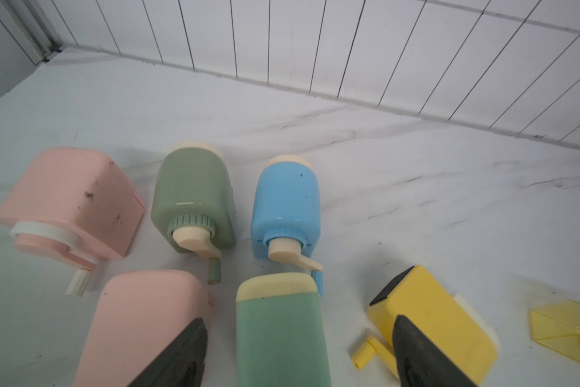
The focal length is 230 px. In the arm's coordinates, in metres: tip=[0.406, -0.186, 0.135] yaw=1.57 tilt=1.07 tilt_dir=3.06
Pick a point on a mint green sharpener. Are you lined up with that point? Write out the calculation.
Mint green sharpener: pixel (281, 338)
Going straight down, the gripper lands at: (280, 335)
Gap right in the image ≈ 0.001 m
Gap up in the image ≈ -0.002 m
Image right, in the arm's axes = (cos(yaw), sin(yaw)) = (cos(1.57), sin(1.57)) = (0.001, 1.000)
Image up, in the arm's axes = (-sin(yaw), cos(yaw)) = (-1.000, 0.001)
Move = gap right × image right + gap up × image up = 0.001 × (0.001, 1.000) + (-0.002) × (-1.000, 0.001) = (0.002, 0.001) m
New position = tip + move = (0.406, -0.186) + (0.002, 0.001) = (0.408, -0.185) m
Distance to move = √(0.002² + 0.001²) = 0.002 m
Lined up (within 0.02 m)? 0.002 < 0.02, so yes
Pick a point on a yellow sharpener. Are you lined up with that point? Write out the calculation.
Yellow sharpener: pixel (436, 323)
Going straight down, the gripper lands at: (280, 335)
Gap right in the image ≈ 0.121 m
Gap up in the image ≈ 0.011 m
Image right, in the arm's axes = (cos(yaw), sin(yaw)) = (cos(1.57), sin(1.57)) = (0.001, 1.000)
Image up, in the arm's axes = (-sin(yaw), cos(yaw)) = (-1.000, 0.001)
Move = gap right × image right + gap up × image up = 0.121 × (0.001, 1.000) + 0.011 × (-1.000, 0.001) = (-0.011, 0.121) m
New position = tip + move = (0.406, -0.186) + (-0.011, 0.121) = (0.395, -0.065) m
Distance to move = √((-0.011)² + 0.121²) = 0.121 m
Lined up (within 0.02 m)? 0.121 ≥ 0.02, so no
